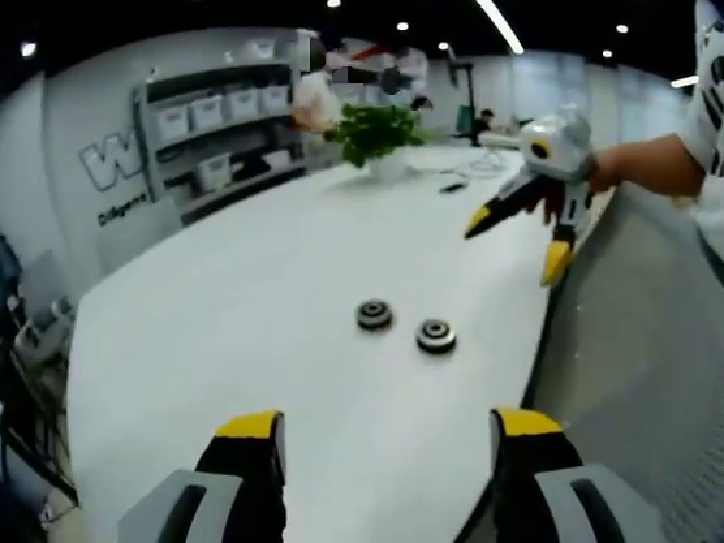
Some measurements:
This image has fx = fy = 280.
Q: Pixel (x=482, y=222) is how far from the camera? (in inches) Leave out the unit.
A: 12.8
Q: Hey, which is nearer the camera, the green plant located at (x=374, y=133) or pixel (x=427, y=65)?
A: green plant located at (x=374, y=133)
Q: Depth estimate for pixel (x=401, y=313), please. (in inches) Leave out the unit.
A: 13.4
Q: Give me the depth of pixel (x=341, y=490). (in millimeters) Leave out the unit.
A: 163
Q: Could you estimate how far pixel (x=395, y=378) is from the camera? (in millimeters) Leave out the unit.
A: 255
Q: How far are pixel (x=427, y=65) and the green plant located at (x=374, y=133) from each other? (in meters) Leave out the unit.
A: 5.222
